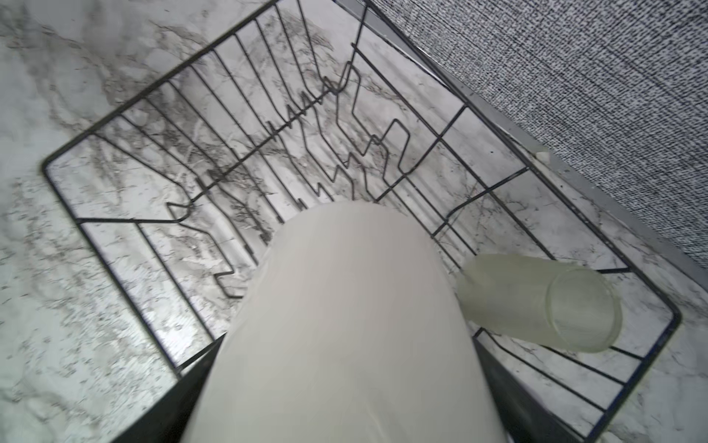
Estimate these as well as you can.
At what distance from the camera does the pale tumbler at pixel (537, 303) appear?

18.7 cm

Is the gap between the camera and point (613, 106) smaller than 17 cm? Return a boolean.

false

I'd like the distance from the camera to point (450, 197).

33.9 cm

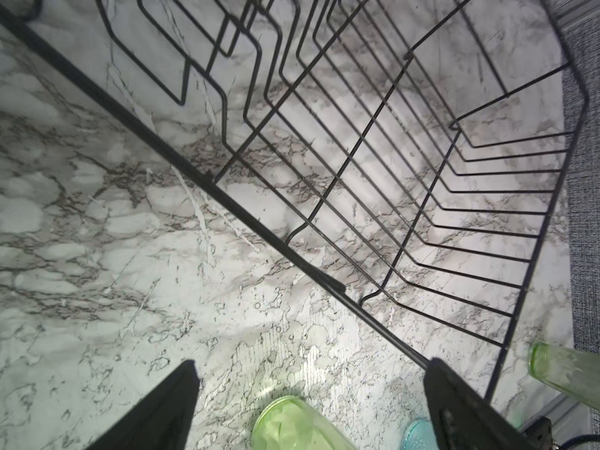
At what distance from the camera does point (286, 354) appear?

24.0 cm

Is the gap between the camera and the green tumbler at pixel (288, 424) smaller than 40 cm? Return a boolean.

true

I'd like the distance from the camera to point (54, 139).

17.7 cm

